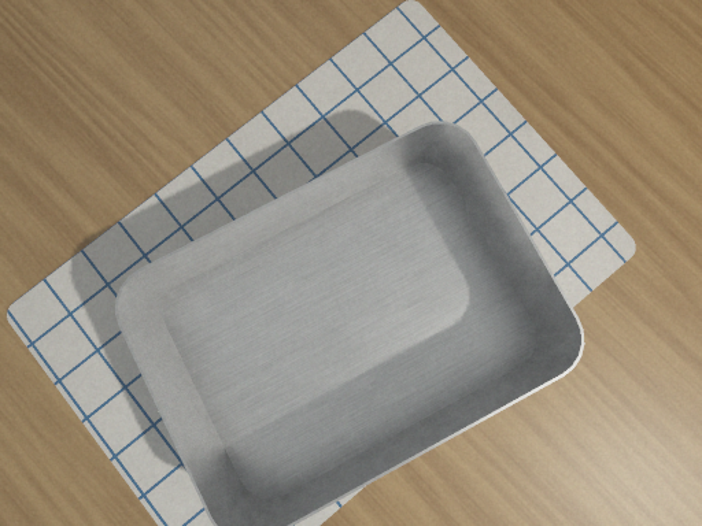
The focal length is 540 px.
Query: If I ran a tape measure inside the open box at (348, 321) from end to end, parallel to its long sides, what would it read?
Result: approx. 252mm
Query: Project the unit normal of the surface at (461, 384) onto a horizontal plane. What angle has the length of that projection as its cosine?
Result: approx. 90°
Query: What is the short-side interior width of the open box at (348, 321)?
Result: approx. 179mm
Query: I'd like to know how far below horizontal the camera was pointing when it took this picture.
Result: approx. 83°
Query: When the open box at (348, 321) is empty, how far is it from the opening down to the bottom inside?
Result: approx. 82mm
